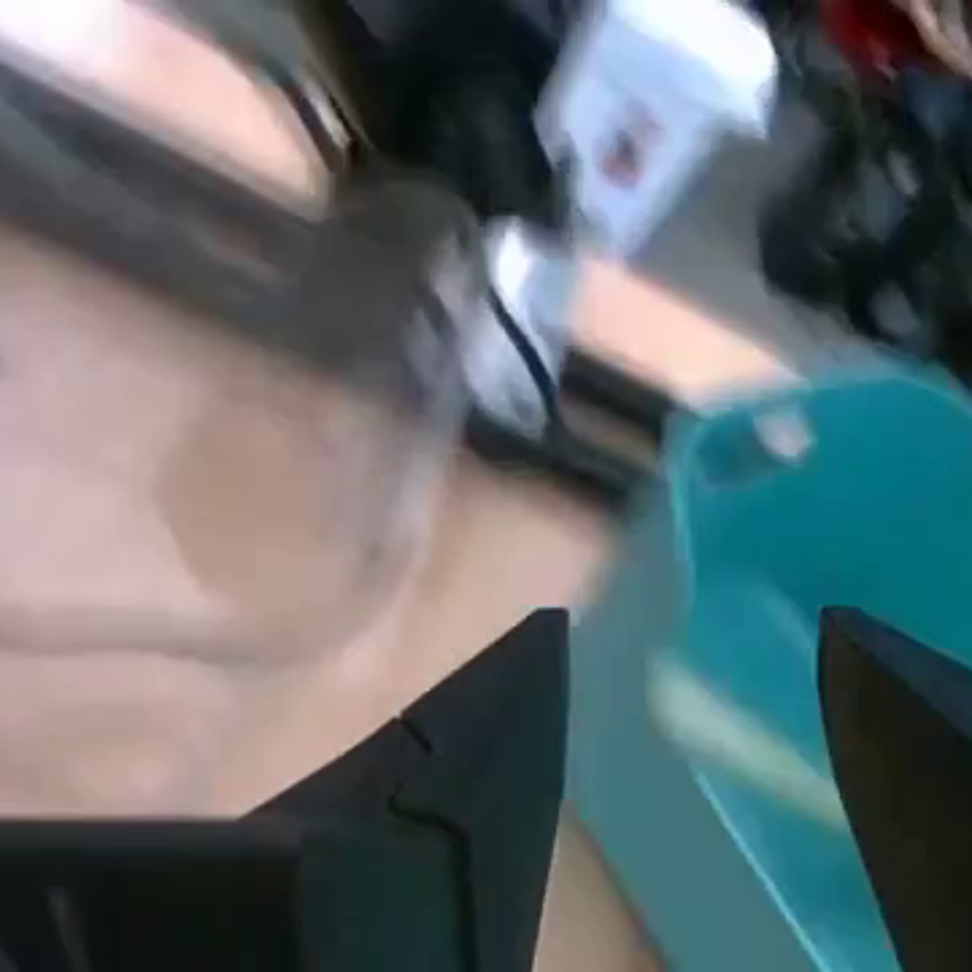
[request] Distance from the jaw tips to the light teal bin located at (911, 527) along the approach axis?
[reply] Looks like 21.5 cm.
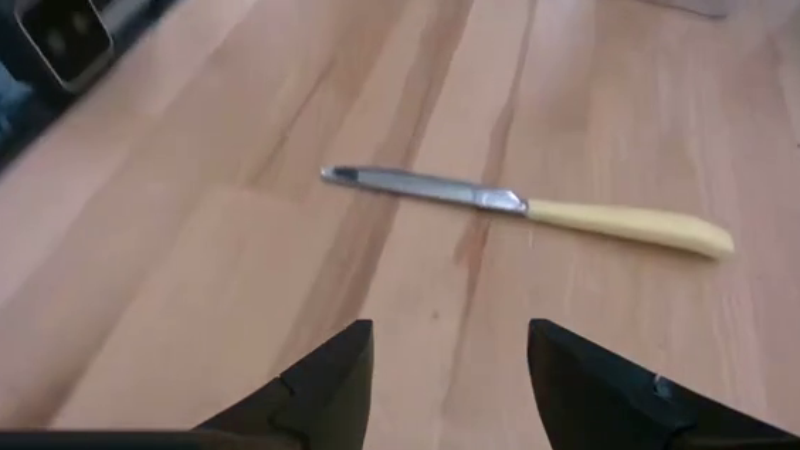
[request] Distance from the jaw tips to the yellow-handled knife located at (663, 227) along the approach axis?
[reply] Looks like 13.1 cm.
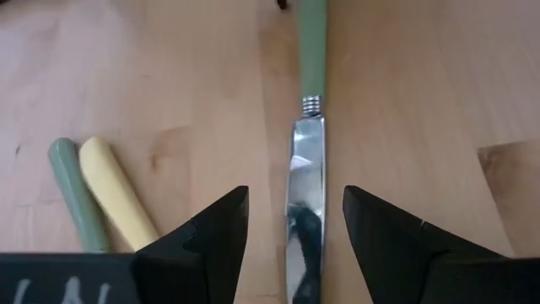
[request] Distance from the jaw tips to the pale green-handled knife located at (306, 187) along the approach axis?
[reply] Looks like 1.2 cm.
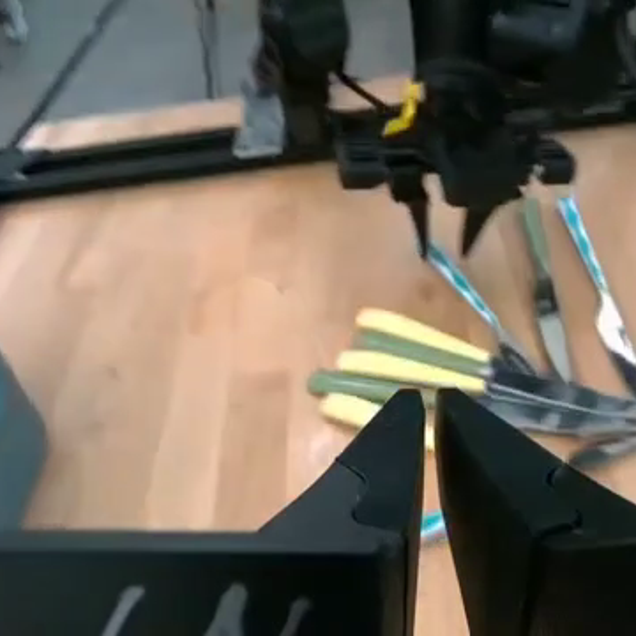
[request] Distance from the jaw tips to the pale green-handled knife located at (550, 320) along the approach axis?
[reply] Looks like 32.0 cm.
